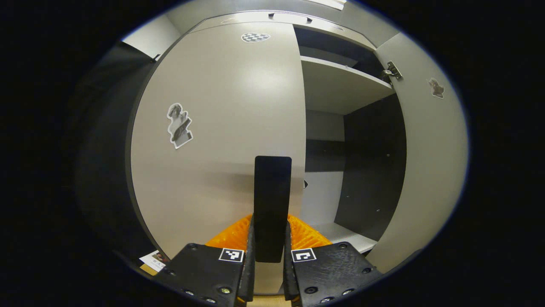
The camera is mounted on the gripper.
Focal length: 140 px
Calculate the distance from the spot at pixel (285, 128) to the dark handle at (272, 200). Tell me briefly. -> It's about 83 mm.
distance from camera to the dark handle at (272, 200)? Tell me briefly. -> Around 109 mm.
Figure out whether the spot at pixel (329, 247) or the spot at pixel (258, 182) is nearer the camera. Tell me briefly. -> The spot at pixel (329, 247) is in front.
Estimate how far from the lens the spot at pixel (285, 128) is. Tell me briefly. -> Maybe 143 mm.
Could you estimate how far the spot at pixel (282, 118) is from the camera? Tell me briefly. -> That's 142 mm.
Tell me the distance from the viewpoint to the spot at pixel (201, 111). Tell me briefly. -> 136 mm from the camera.
